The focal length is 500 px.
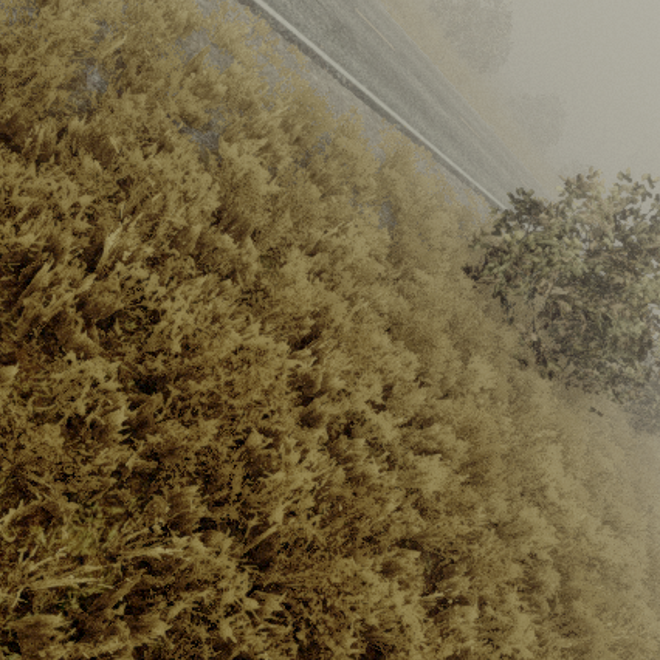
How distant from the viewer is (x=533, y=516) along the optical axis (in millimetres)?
5780

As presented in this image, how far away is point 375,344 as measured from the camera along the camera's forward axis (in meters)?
4.64

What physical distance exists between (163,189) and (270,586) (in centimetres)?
285

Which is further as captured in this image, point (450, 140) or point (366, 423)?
point (450, 140)

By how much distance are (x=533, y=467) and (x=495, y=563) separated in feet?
8.65

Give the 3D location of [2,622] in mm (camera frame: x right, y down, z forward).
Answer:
(-1477, 1314, 2272)

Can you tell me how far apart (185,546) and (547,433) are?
6389 mm

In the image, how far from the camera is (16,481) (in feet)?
8.39

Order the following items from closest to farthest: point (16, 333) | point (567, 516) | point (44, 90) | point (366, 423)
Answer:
point (16, 333) < point (44, 90) < point (366, 423) < point (567, 516)

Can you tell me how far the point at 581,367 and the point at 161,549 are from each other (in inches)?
409

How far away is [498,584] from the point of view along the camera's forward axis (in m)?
4.94

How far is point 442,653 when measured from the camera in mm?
3473

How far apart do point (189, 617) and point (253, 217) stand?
3.23 metres

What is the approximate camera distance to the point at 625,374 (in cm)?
1045

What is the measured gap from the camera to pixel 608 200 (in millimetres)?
8249

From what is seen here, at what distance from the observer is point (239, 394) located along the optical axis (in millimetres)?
3443

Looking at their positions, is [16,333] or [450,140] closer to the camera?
[16,333]

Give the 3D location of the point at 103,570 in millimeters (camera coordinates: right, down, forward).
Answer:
(-1206, 1278, 2672)

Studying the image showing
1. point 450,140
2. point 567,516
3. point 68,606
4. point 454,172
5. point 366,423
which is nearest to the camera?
point 68,606

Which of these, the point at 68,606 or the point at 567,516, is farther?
the point at 567,516

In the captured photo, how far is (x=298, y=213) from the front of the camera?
17.1 ft
